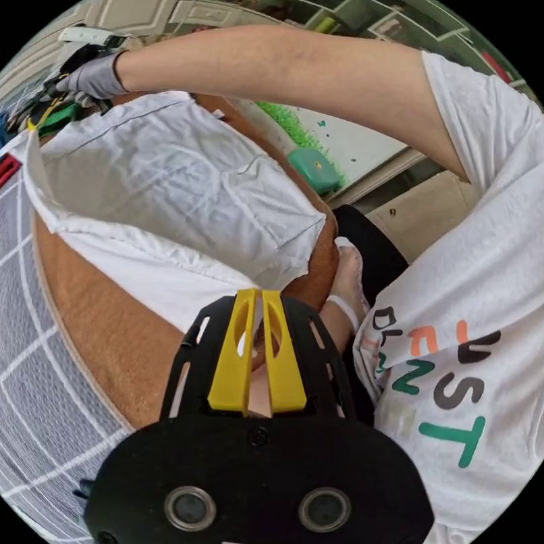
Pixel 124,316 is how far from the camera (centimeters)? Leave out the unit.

32.9

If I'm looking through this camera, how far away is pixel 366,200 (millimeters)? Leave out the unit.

1696

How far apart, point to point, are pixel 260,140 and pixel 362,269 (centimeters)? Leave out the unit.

66.0

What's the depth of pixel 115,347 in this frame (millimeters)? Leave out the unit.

296

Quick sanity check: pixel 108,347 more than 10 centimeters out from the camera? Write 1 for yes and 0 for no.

1

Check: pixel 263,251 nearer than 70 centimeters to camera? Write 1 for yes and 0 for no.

1

